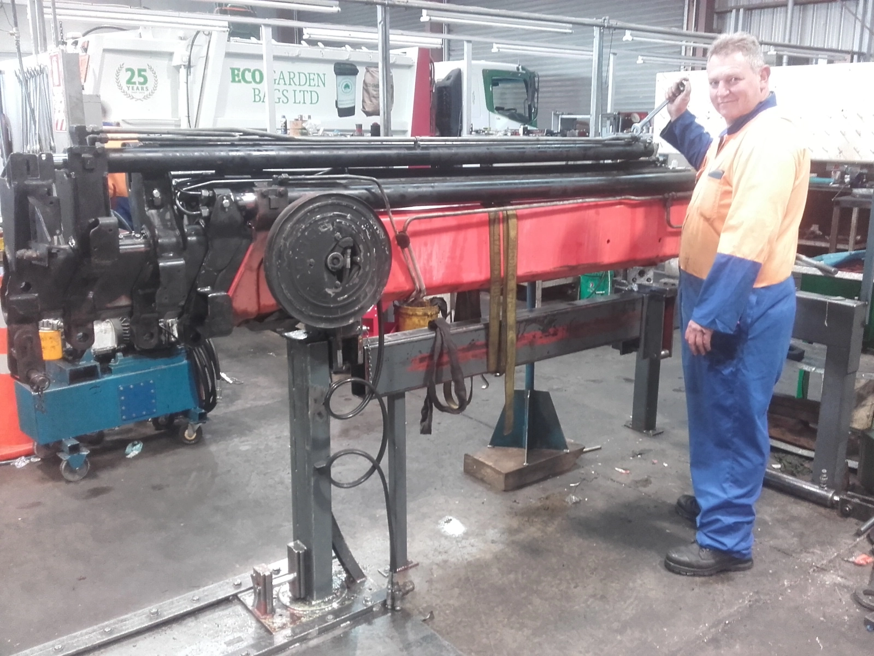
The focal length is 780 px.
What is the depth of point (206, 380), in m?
3.970
